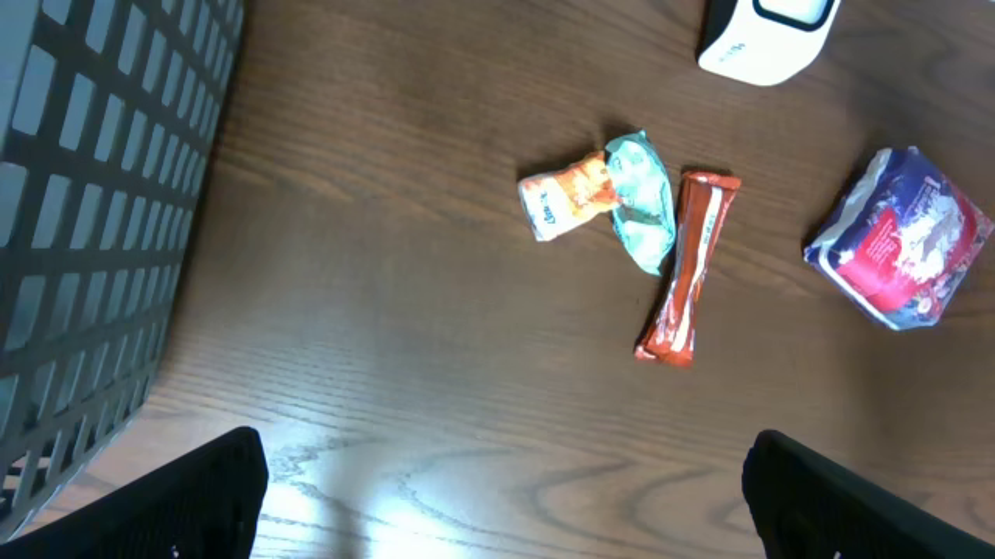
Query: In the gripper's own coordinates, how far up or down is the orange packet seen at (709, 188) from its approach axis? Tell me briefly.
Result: Shift 0.051 metres down.
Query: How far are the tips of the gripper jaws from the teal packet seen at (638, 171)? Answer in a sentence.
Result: The fingertips are 0.346 metres from the teal packet seen at (638, 171).
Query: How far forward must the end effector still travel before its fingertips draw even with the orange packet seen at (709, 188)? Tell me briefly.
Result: Approx. 0.367 metres.
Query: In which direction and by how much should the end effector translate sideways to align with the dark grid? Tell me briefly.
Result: That's 0.176 metres to the left.
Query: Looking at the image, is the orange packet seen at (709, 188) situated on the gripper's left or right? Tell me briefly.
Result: Easy: right.
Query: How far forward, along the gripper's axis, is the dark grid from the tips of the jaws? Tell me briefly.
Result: 0.119 metres forward.
